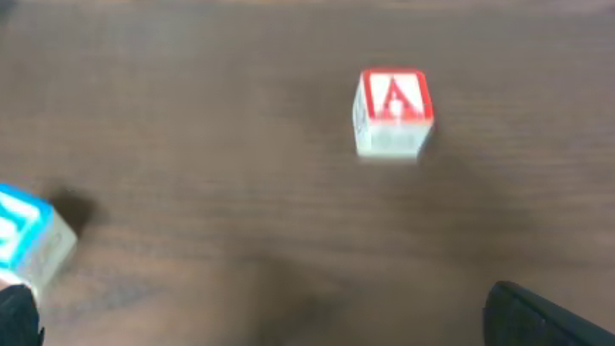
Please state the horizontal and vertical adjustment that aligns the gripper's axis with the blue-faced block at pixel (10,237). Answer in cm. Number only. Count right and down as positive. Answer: [-9.4, 3.2]
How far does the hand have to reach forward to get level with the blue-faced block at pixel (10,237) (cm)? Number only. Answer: 7.4
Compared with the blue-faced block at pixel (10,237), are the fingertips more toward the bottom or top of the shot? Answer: bottom
